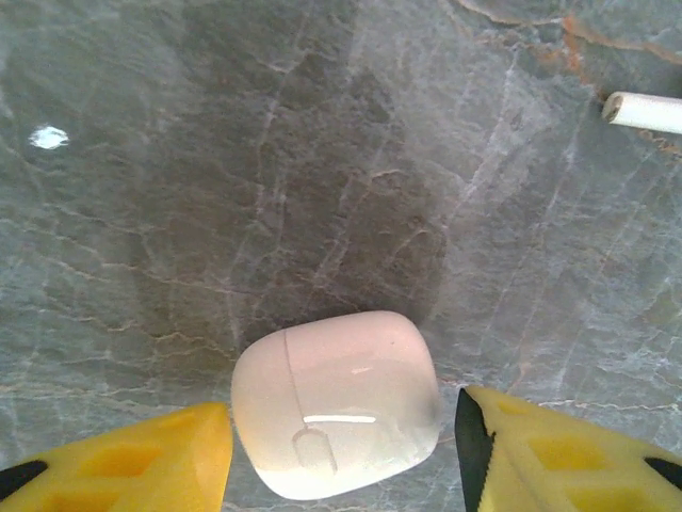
[request] How far into the scene is the point at [236, 232], counting from the camera?
[reply] Somewhere near 86 millimetres.
[request] What's the spatial distance between the point at [241, 57] and the point at [312, 120]?
[reply] approx 16 millimetres
[request] Depth comparison between the point at [200, 186] and the point at [572, 314]: which is farther?
[reply] That's the point at [572, 314].
[request] How far does the point at [619, 194] lie from the point of view of this shot?
[reply] Looks like 95 millimetres.
[request] How far does the camera sit from the point at [312, 120]?
[reply] Somewhere near 78 millimetres.
[request] Let me know the depth of the point at [241, 57].
[reply] I'd say 72 millimetres.
[request] The point at [613, 49] — depth?
[reply] 80 millimetres, roughly.
